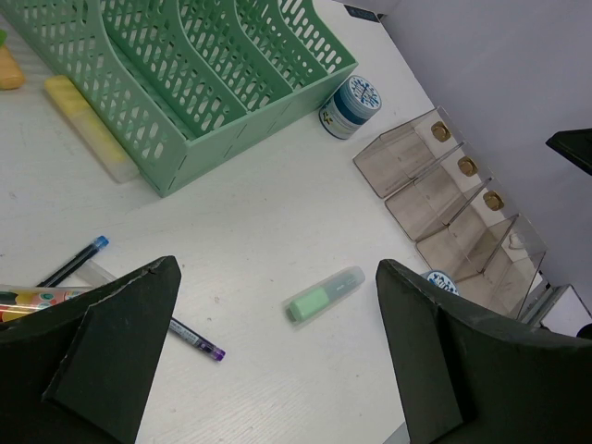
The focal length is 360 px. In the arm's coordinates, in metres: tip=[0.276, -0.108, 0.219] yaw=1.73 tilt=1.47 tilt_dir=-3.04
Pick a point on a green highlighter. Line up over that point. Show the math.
Green highlighter: pixel (311, 301)
Where the gripper would land: (159, 359)
Error right in the picture ≈ 0.140 m
Error up in the picture ≈ 0.073 m
Picture right, in the arm's axes = (cos(yaw), sin(yaw)) = (cos(1.73), sin(1.73)) = (-0.159, 0.987)
Picture up, in the arm's axes = (-sin(yaw), cos(yaw)) = (-0.987, -0.159)
Move = error right × picture right + error up × picture up = 0.140 × (-0.159, 0.987) + 0.073 × (-0.987, -0.159) = (-0.094, 0.127) m
New position = tip + move = (0.276, -0.108) + (-0.094, 0.127) = (0.182, 0.019) m
Distance to move = √((-0.094)² + 0.127²) = 0.158 m
Lined up before moving (within 0.02 m)? 0.158 ≥ 0.02, so no
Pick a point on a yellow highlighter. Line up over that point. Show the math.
Yellow highlighter: pixel (122, 168)
Where the gripper would land: (159, 359)
Error right in the picture ≈ -0.071 m
Error up in the picture ≈ 0.165 m
Picture right, in the arm's axes = (cos(yaw), sin(yaw)) = (cos(1.73), sin(1.73)) = (-0.159, 0.987)
Picture up, in the arm's axes = (-sin(yaw), cos(yaw)) = (-0.987, -0.159)
Move = error right × picture right + error up × picture up = -0.071 × (-0.159, 0.987) + 0.165 × (-0.987, -0.159) = (-0.152, -0.096) m
New position = tip + move = (0.276, -0.108) + (-0.152, -0.096) = (0.124, -0.204) m
Distance to move = √((-0.152)² + (-0.096)²) = 0.180 m
Lined up before moving (within 0.02 m)? 0.180 ≥ 0.02, so no
